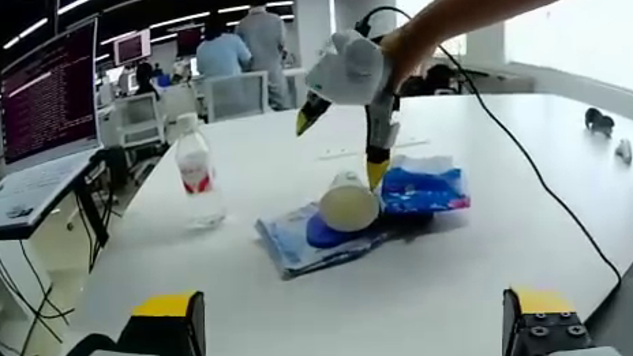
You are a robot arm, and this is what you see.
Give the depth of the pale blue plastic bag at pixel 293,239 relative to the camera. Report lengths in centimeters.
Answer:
Around 37.8 centimeters.
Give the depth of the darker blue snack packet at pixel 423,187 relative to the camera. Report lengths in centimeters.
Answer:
Around 41.4 centimeters.
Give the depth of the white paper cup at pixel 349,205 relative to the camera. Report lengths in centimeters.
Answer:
Around 37.5 centimeters.
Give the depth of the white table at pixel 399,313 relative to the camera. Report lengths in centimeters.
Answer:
Around 26.7 centimeters.
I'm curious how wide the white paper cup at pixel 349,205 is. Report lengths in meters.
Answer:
I'd put it at 0.073 meters.
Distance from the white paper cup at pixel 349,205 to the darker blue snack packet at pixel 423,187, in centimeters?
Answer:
I get 11.8 centimeters.
